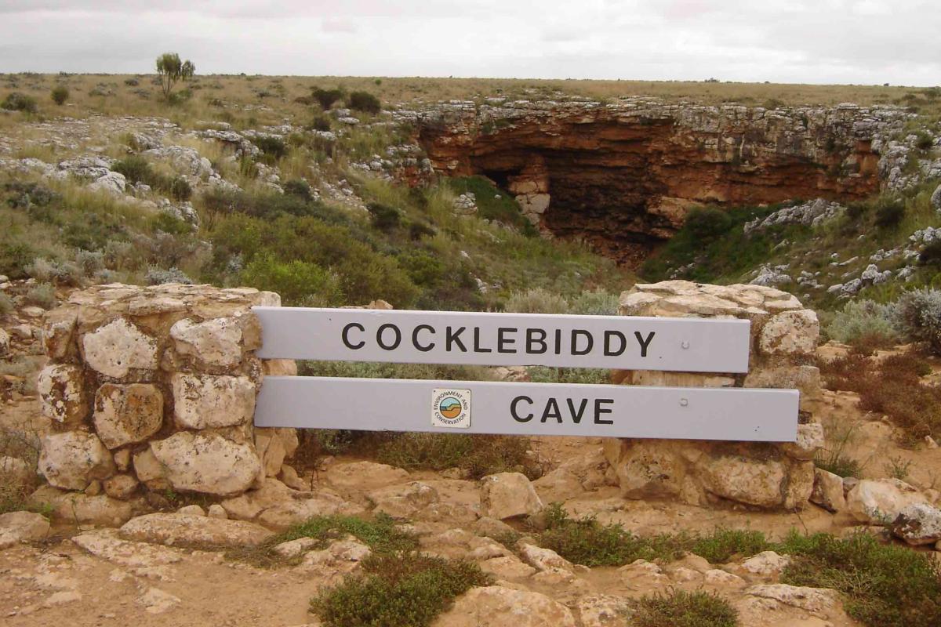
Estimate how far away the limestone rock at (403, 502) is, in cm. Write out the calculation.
Edge pixels: (372, 508), (438, 493)
Actual size ≈ 37.1 cm
Size in the image = sqrt((438 - 372)^2 + (508 - 493)^2) = 68 px
Focal length ≈ 800 px
Depth = focal length * actual size / size in the image = 800 * 37.1 / 68 = 436.5 cm
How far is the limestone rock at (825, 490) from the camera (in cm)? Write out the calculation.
Edge pixels: (826, 470), (827, 510)
Actual size ≈ 23.0 cm
Size in the image = sqrt((827 - 826)^2 + (510 - 470)^2) = 40 px
Depth = focal length * actual size / size in the image = 800 * 23.0 / 40 = 460.0 cm
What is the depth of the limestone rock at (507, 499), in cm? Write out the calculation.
Edge pixels: (479, 498), (540, 498)
Actual size ≈ 32.4 cm
Size in the image = 540 - 479 = 61 px
Depth = focal length * actual size / size in the image = 800 * 32.4 / 61 = 424.9 cm
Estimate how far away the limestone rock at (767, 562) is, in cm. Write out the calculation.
Edge pixels: (740, 568), (789, 558)
Actual size ≈ 22.1 cm
Size in the image = sqrt((789 - 740)^2 + (568 - 558)^2) = 50 px
Depth = focal length * actual size / size in the image = 800 * 22.1 / 50 = 353.6 cm
